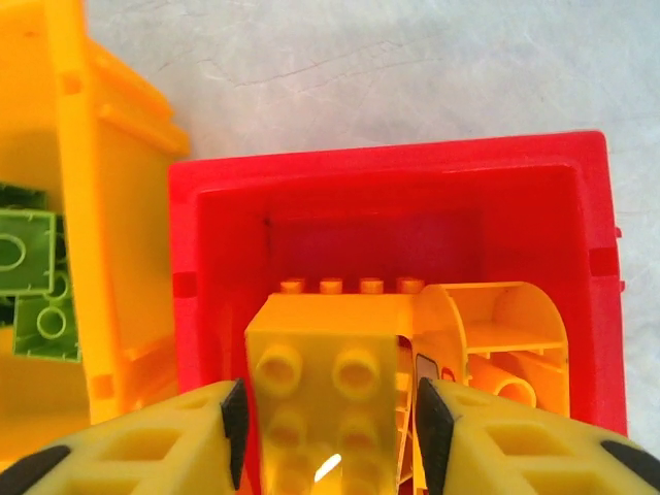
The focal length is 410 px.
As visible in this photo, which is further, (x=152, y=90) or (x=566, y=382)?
(x=152, y=90)

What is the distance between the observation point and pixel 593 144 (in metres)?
0.105

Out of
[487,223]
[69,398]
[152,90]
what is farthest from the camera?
[69,398]

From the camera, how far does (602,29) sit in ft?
0.586

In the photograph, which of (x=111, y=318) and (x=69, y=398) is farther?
(x=69, y=398)

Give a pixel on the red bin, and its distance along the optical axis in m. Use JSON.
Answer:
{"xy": [392, 166], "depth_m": 0.109}

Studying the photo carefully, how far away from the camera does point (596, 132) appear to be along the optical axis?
0.344 ft

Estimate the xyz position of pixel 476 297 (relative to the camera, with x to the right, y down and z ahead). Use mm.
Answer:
(49, 16, 130)

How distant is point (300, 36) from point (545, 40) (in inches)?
4.37

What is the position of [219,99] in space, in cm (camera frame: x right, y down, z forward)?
(-5.1, -7.1, 19.2)

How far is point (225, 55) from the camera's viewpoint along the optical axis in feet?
0.631

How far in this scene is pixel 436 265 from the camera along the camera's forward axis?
182mm

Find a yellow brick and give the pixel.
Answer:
(330, 382)

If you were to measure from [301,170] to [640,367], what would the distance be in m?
0.176

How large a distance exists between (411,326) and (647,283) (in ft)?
0.387

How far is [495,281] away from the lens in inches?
6.55

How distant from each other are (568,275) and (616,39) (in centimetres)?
13.4

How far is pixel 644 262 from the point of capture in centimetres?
17.7

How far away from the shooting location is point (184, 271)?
112 millimetres
